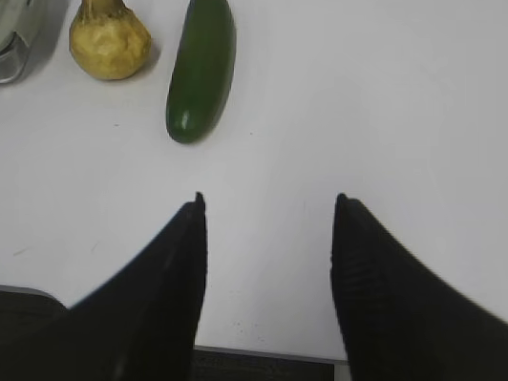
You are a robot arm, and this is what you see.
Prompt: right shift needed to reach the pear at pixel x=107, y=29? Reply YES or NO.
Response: NO

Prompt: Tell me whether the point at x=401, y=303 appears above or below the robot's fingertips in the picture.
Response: below

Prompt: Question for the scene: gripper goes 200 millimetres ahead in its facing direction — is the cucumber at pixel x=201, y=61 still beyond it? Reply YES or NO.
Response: YES

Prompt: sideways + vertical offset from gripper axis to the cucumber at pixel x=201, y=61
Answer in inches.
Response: 2.1 inches to the left and 1.4 inches down

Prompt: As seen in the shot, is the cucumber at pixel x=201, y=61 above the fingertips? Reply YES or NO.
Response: YES

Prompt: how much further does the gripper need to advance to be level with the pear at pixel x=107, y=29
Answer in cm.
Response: approx. 29.6 centimetres

